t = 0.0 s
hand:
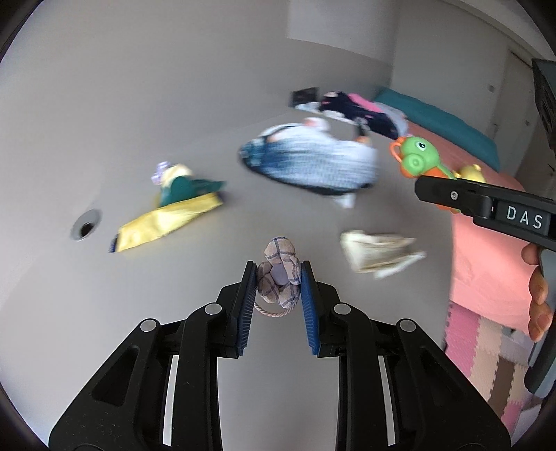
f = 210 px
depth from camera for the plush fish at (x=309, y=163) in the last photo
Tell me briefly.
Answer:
I'd estimate 24.4 cm.
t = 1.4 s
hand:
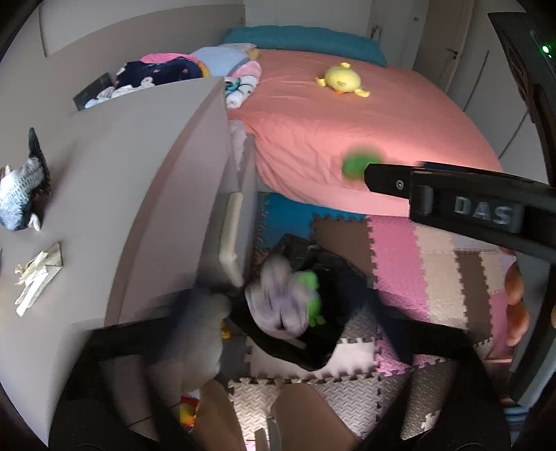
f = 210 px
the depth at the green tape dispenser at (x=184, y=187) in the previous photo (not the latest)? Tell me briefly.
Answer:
23.7 cm, roughly.
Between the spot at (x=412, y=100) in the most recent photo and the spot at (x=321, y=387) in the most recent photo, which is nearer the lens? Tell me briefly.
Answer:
Pretty sure it's the spot at (x=321, y=387) in the most recent photo.
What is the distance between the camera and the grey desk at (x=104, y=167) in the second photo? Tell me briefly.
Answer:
18.0 cm or so.
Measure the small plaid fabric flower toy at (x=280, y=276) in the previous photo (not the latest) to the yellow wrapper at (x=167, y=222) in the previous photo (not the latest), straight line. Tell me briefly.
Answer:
Roughly 16.4 cm.
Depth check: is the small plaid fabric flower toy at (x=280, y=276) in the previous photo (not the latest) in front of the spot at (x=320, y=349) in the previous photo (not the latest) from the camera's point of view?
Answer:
no
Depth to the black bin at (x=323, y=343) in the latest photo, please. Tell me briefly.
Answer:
Somewhere near 61.9 cm.
